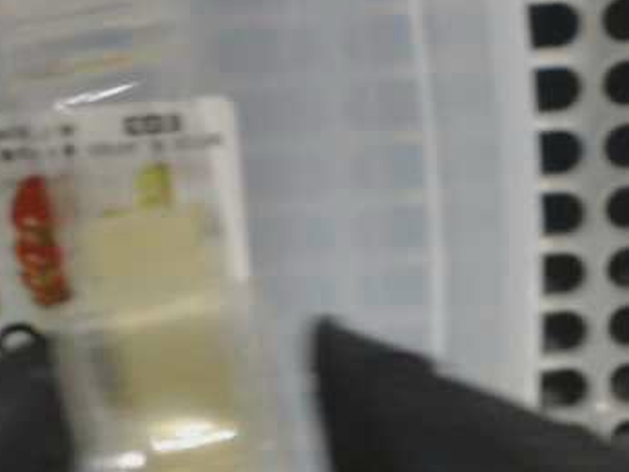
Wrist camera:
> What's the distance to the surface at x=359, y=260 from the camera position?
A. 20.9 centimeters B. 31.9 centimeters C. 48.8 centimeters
A
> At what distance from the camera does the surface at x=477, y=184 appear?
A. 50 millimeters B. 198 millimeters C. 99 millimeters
B
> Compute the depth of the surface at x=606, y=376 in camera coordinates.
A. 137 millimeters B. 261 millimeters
B
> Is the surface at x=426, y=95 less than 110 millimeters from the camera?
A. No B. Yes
A
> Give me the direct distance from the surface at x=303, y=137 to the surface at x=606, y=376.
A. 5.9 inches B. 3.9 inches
B
